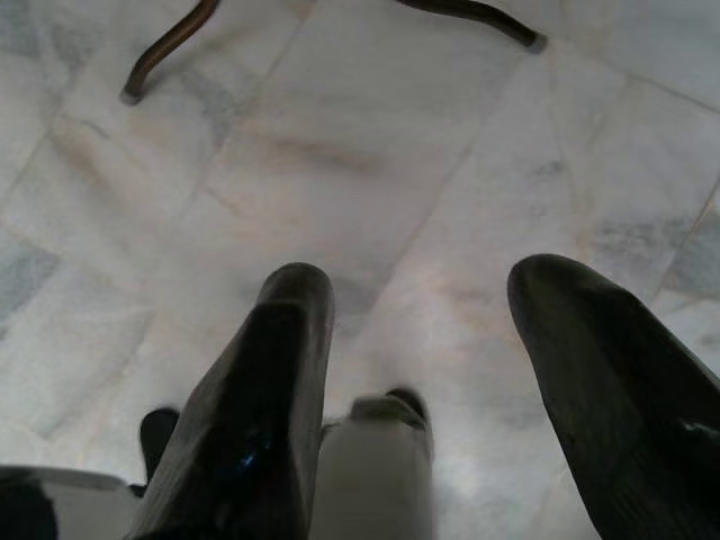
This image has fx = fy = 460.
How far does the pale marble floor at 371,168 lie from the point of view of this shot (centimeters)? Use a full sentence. The range from the camera to the pale marble floor at 371,168 is 65.5 cm.
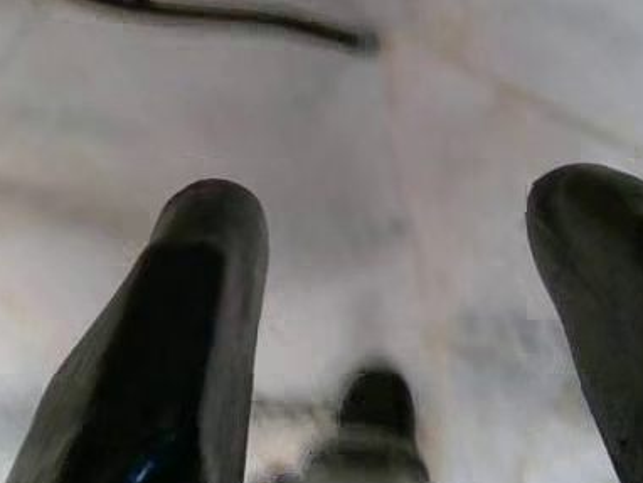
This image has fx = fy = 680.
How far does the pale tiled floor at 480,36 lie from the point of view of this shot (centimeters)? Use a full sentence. The range from the camera to the pale tiled floor at 480,36 is 66.6 cm.
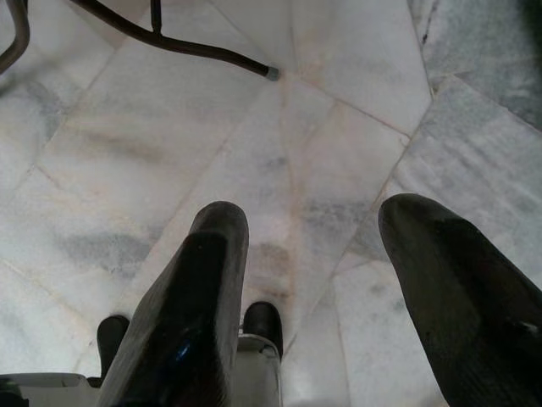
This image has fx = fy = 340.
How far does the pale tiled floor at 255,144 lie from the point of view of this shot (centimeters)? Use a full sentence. The range from the camera to the pale tiled floor at 255,144 is 68.6 cm.
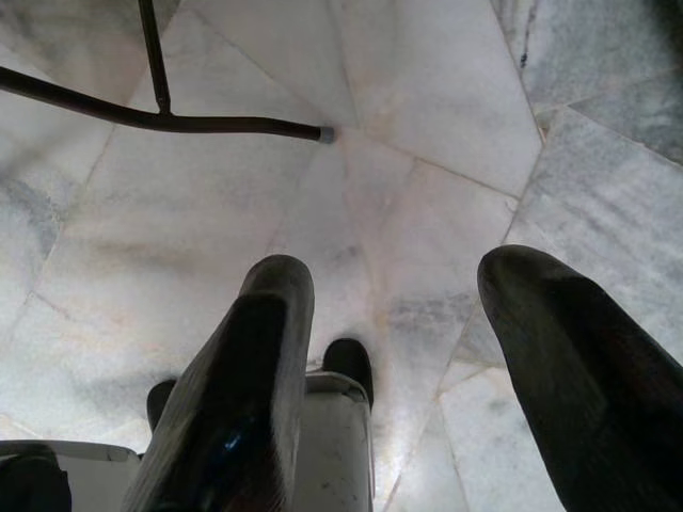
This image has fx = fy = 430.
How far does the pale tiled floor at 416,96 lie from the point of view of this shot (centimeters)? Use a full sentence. The range from the camera to the pale tiled floor at 416,96 is 66.8 cm.
